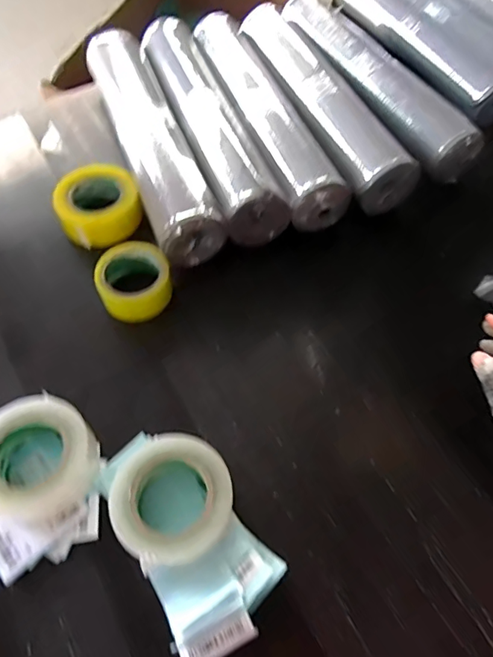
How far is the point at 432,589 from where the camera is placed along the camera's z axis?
1.590 ft

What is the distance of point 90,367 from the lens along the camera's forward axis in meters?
0.60

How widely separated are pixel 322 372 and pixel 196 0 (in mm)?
1952

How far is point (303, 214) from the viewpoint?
68.9 cm

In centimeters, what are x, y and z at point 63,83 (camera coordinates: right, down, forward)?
(-49.6, -66.5, 126.5)

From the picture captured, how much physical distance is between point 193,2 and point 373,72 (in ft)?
4.83

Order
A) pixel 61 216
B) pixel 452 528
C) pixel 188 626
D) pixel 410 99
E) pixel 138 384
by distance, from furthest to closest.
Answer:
pixel 410 99
pixel 61 216
pixel 138 384
pixel 452 528
pixel 188 626

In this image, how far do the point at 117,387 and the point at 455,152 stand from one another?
25.33 inches

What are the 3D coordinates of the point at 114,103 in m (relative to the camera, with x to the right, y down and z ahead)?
(-0.225, -0.384, 0.796)

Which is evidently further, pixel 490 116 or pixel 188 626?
pixel 490 116

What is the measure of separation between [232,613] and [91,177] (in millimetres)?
619

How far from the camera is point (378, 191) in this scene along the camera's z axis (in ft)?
2.37

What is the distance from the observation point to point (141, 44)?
86.9cm

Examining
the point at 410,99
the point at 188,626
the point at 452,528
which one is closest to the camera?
the point at 188,626

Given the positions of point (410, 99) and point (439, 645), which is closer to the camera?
point (439, 645)

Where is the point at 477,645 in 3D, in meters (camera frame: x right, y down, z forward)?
(0.228, 0.313, 0.460)

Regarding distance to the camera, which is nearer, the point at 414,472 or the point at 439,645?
the point at 439,645

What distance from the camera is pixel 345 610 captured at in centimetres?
47.2

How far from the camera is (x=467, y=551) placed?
19.88 inches

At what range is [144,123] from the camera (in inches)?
29.40

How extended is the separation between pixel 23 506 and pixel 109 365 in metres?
0.19

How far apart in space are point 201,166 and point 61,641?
24.20 inches

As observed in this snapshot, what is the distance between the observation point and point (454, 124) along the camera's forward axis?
79.0 centimetres
